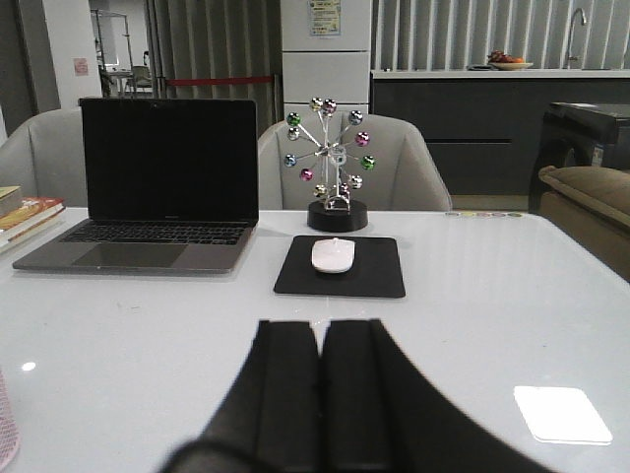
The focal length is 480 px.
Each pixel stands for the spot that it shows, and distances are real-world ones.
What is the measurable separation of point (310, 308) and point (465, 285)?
0.681 ft

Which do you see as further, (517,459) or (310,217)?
(310,217)

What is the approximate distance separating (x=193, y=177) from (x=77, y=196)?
55.7 centimetres

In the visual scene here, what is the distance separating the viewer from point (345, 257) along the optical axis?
0.647 meters

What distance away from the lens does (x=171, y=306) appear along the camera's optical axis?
570 millimetres

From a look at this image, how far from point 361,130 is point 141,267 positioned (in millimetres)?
578

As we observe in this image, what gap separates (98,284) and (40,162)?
71.9cm

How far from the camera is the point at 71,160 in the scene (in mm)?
1212

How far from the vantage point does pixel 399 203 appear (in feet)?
3.322

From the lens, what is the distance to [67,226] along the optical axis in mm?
832

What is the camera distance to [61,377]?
44.8cm

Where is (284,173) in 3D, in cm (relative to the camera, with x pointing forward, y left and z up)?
(106.0, 5.9, 11.2)

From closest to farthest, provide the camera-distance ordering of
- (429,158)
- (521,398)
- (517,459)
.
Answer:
1. (517,459)
2. (521,398)
3. (429,158)

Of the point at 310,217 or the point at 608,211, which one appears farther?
the point at 608,211

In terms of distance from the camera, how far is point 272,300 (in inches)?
23.09

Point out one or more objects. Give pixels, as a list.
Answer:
- holder [5,434]

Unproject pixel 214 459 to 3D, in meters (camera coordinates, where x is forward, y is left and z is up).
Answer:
(0.071, 0.014, -0.034)

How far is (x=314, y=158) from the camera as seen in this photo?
3.312 ft
